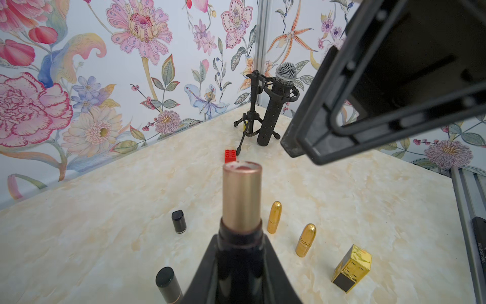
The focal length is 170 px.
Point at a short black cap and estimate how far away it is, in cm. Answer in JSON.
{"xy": [179, 222], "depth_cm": 30.2}
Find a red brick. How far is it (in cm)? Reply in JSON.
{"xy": [230, 156], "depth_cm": 47.4}
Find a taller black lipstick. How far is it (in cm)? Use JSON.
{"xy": [168, 286], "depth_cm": 19.3}
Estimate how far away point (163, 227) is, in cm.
32.5
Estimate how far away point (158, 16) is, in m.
0.45
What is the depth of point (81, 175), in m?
0.45
